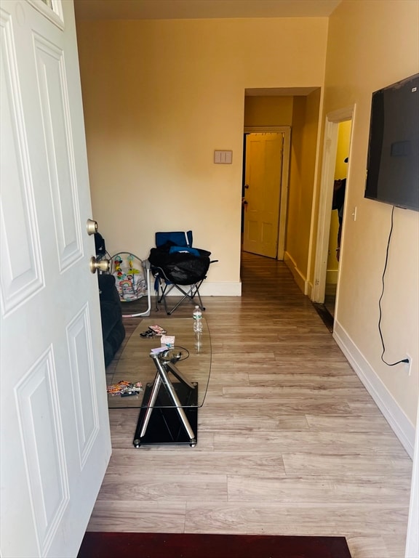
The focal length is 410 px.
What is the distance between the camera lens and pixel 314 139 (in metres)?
4.35

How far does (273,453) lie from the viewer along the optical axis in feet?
7.07

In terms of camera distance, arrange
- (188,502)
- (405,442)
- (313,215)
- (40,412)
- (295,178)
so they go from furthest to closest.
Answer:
(295,178) → (313,215) → (405,442) → (188,502) → (40,412)

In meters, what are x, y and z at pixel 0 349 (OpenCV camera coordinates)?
(-0.47, 0.16, 0.92)

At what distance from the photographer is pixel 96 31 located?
4.04 m

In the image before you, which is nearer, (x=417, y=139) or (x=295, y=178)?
(x=417, y=139)

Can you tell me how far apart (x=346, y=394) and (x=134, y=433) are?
4.57ft

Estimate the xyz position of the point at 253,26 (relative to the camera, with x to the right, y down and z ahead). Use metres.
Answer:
(0.43, -2.49, 3.99)

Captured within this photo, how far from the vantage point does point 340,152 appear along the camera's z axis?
4.74 metres

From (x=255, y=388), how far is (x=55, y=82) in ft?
7.12

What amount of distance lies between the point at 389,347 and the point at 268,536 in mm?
1319

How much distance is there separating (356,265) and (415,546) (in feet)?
7.28

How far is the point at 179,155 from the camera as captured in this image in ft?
14.3

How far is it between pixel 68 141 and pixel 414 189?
5.48 feet

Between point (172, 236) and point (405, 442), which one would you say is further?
point (172, 236)

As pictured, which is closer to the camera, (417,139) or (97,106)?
(417,139)

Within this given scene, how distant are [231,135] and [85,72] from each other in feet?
5.32

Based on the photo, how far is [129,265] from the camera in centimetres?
465

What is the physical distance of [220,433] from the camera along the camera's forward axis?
2.30 meters

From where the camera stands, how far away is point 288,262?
6.02m

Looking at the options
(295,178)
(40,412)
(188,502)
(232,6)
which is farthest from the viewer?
(295,178)

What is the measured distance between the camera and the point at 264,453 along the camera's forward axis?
2150 mm

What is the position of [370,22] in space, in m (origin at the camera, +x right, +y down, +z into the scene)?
(1.12, -1.78, 2.81)
